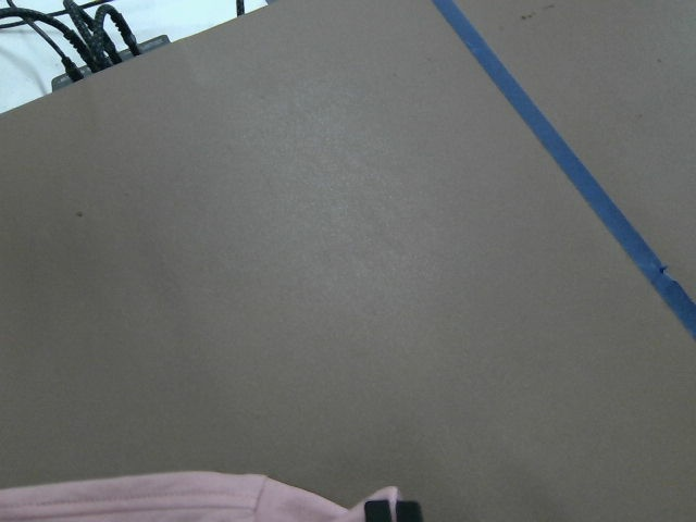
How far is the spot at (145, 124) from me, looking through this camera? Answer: approximately 10.1 in
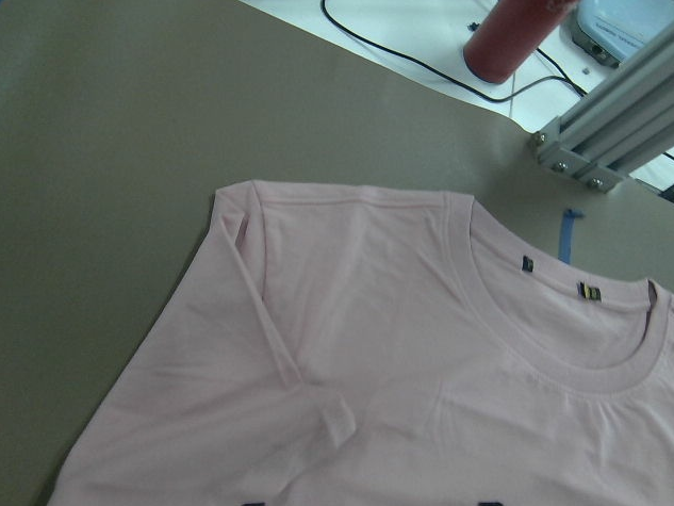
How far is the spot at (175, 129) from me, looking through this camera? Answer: approximately 11.3 in
